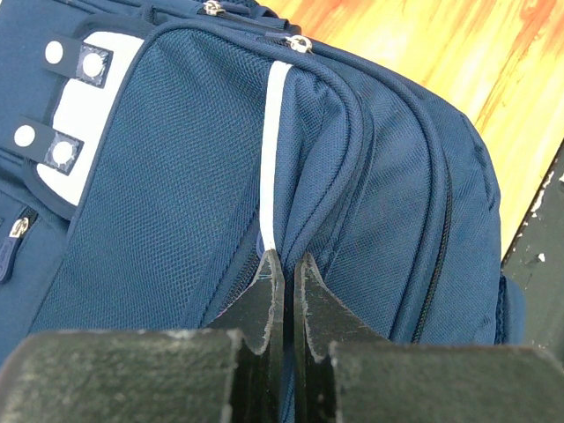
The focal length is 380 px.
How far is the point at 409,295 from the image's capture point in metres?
0.15

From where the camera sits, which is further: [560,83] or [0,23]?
[560,83]

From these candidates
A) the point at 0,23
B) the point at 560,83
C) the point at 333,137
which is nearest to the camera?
the point at 333,137

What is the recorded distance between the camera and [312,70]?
149 mm

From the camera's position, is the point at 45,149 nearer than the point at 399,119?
No

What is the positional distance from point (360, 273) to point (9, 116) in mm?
266

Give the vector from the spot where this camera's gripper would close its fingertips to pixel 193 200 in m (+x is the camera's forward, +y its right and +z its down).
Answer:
(0.026, -0.043, -0.024)

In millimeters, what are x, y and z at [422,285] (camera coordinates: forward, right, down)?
(149, 56, 29)

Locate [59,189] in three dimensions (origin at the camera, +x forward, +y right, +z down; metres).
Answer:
(0.246, -0.142, -0.014)

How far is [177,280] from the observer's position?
17.7 cm

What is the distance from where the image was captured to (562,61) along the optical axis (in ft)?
1.07

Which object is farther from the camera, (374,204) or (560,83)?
(560,83)

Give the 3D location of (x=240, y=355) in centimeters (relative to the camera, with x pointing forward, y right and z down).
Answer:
(3.5, -0.4, 1.3)

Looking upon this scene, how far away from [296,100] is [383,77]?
0.146ft

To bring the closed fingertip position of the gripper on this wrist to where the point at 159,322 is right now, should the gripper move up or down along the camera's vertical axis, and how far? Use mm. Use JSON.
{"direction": "down", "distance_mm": 34}

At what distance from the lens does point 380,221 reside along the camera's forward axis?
14.6 cm

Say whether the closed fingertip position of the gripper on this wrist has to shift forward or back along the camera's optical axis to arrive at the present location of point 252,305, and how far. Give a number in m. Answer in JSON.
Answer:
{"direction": "back", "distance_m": 0.057}

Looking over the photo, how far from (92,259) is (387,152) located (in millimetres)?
161

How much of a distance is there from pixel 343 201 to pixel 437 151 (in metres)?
0.05

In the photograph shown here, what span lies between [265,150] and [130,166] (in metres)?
0.09

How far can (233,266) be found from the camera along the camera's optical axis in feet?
0.54

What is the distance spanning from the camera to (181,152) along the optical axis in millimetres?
180

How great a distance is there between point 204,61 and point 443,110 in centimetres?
11.4

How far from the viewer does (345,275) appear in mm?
145

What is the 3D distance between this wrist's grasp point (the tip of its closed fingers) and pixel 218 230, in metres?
0.04

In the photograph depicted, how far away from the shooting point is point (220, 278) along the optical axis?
167mm

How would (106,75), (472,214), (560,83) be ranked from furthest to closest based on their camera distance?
1. (560,83)
2. (106,75)
3. (472,214)
